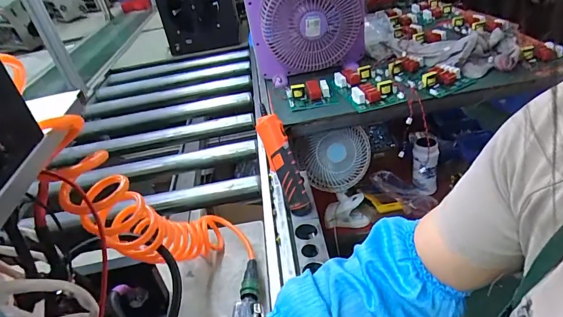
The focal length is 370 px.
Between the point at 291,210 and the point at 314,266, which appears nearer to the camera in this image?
the point at 314,266

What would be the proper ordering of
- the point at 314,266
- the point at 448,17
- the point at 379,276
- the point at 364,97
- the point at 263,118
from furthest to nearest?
the point at 448,17, the point at 364,97, the point at 263,118, the point at 314,266, the point at 379,276

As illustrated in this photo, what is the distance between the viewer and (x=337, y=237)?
1071 millimetres

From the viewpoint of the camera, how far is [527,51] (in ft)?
3.02

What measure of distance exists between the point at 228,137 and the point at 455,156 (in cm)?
79.7

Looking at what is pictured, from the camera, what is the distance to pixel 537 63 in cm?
91.3

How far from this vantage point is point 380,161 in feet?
4.32

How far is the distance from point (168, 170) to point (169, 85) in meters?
0.52

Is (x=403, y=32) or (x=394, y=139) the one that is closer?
(x=403, y=32)

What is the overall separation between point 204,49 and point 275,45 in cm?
53.6

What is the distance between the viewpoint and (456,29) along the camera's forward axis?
115.7 cm

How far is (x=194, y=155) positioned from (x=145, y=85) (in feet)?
1.86

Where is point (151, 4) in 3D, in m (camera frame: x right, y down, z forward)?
(-0.712, -0.845, 2.018)

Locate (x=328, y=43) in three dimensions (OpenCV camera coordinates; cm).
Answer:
(12.5, -30.3, 97.1)

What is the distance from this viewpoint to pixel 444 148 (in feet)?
4.13

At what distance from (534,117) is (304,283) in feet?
0.82

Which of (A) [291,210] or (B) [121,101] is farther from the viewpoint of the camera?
(B) [121,101]

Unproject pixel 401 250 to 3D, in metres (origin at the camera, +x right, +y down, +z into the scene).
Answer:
(0.115, 0.089, 0.355)

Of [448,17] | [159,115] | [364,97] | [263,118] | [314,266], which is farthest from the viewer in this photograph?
[448,17]

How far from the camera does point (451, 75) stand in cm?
88.5

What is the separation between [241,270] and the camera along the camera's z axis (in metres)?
0.57

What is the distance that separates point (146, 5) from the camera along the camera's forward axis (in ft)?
6.67

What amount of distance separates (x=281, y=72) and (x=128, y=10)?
148.3 cm
